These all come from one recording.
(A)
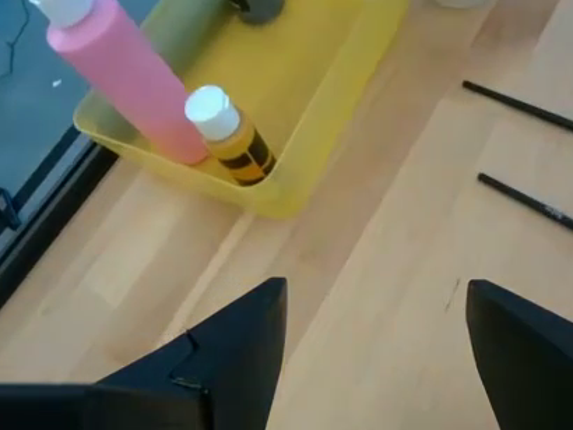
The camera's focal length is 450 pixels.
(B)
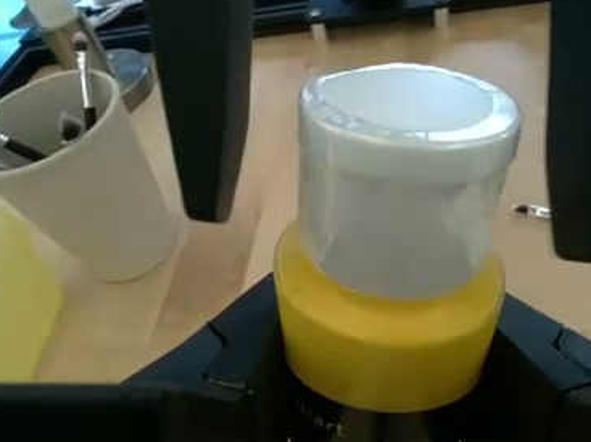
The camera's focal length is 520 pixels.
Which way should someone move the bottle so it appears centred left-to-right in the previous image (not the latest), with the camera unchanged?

Right

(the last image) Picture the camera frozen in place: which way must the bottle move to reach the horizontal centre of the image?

Left

